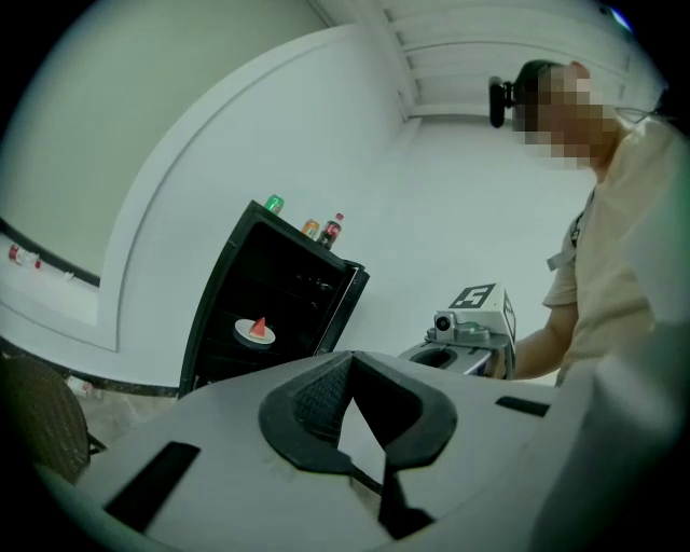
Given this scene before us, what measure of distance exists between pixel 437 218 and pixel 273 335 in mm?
1020

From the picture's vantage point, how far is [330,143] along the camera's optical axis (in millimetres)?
785

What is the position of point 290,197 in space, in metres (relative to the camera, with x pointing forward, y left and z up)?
(0.730, 0.284, 0.377)

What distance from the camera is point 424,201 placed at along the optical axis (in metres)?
0.922

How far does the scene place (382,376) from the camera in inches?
2.90

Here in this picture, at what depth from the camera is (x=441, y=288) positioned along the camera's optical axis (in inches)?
29.11

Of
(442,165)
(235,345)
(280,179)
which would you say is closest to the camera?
(235,345)

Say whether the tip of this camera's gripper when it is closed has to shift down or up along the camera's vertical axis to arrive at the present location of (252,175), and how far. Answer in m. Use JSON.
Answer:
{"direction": "up", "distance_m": 0.474}

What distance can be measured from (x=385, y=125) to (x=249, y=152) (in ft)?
3.774

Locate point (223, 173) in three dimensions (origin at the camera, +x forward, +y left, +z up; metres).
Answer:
(0.481, 0.486, 0.396)

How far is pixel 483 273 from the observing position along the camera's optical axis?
66.3cm

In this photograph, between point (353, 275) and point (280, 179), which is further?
point (280, 179)

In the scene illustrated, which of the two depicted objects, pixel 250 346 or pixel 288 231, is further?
pixel 250 346

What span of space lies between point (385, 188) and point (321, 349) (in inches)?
43.12

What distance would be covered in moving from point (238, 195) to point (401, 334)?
0.965 metres

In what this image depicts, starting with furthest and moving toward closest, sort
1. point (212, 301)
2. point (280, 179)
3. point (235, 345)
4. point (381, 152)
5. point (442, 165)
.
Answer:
point (381, 152) → point (442, 165) → point (280, 179) → point (235, 345) → point (212, 301)

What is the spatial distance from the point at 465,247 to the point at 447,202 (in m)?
0.320

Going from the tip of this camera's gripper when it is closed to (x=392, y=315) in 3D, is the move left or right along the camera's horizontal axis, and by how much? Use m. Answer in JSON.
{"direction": "right", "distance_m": 0.218}

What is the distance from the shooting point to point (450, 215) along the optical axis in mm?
824

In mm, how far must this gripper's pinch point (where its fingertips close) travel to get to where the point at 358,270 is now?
417

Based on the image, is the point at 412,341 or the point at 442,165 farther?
the point at 442,165

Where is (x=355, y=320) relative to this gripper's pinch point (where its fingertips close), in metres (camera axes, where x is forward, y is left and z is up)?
(0.771, -0.029, -0.202)

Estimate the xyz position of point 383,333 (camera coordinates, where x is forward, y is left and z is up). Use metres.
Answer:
(0.791, -0.176, -0.300)

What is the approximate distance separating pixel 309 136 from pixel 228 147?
0.423 meters

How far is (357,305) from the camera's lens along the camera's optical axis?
2.968ft

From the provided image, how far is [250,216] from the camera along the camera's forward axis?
328 millimetres

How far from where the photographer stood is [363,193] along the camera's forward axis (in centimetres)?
110.8
